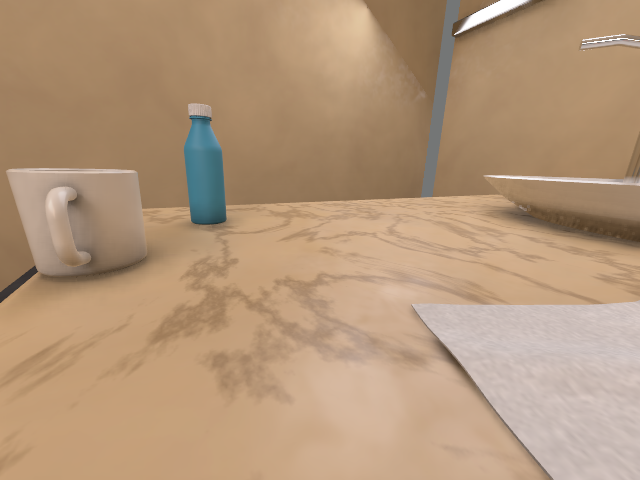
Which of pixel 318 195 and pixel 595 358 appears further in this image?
pixel 318 195

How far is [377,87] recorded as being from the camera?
1378mm

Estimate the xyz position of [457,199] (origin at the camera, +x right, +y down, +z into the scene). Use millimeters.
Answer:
(480, -141, 921)

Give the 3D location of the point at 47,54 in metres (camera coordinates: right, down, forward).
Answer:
(-0.831, -0.566, 0.804)

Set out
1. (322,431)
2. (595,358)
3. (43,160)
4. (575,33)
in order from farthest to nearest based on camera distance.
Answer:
(575,33)
(43,160)
(595,358)
(322,431)

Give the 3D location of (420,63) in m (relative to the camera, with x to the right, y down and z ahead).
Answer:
(0.561, -0.985, 1.471)

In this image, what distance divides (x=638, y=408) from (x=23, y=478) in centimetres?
22.9

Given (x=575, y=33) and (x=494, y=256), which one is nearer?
(x=494, y=256)

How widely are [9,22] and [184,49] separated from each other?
17.75 inches

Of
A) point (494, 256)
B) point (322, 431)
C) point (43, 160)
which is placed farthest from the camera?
point (43, 160)

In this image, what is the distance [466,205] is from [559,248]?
1.445 feet

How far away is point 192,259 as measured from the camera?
27.3cm

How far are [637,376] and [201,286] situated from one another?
0.858 ft

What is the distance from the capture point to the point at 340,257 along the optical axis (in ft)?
0.961

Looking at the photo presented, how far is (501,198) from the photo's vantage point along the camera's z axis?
1.003 metres

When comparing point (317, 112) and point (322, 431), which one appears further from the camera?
point (317, 112)

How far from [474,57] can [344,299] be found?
1601 millimetres

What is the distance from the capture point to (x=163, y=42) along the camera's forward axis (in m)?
0.926

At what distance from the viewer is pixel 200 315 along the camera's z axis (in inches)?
6.82

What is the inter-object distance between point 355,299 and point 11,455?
174 mm

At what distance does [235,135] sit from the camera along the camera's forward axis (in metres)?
1.111

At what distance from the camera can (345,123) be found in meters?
1.342

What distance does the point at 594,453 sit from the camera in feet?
0.308
